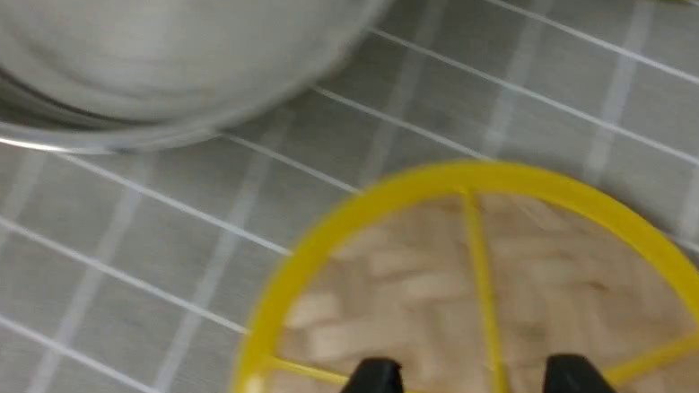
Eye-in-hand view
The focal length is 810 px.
**Question:** Depth reading at the lid at (431, 290) (inches)? Number only.
**Answer:** 13.5

**Question:** How far apart, point to point, are pixel (181, 59) and the lid at (431, 290) (inches)? Number only.
**Answer:** 6.7

**Question:** Measure how far pixel (570, 50) and pixel (606, 0) are from each other. Measure in inches. Number only.
**Answer:** 1.3

**Question:** Depth estimate for pixel (181, 59), please. Measure in inches. Number only.
**Answer:** 16.1

**Question:** what is distance of pixel (128, 280) to the camera
Measure in inches. Number only.
**Answer:** 15.4

**Question:** From this vantage point, how far off is pixel (406, 42) (inches)? Number only.
**Answer:** 16.0

